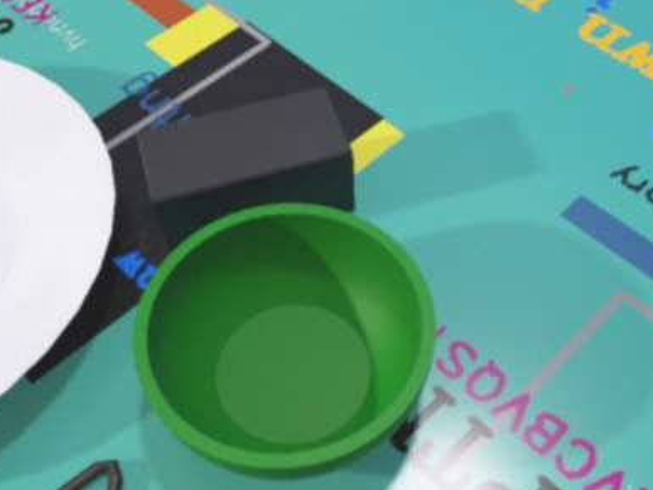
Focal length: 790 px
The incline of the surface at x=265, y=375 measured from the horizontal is 0°.
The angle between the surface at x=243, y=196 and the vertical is 0°.
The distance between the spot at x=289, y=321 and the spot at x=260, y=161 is 5.3 cm.
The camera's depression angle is 54°.
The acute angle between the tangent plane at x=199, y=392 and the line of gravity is 46°.
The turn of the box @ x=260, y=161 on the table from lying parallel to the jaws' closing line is 18°.
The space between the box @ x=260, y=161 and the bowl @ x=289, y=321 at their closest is 1.3 cm.
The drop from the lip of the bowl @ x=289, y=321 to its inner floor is 3.0 cm.
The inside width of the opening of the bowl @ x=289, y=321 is 7.8 cm.
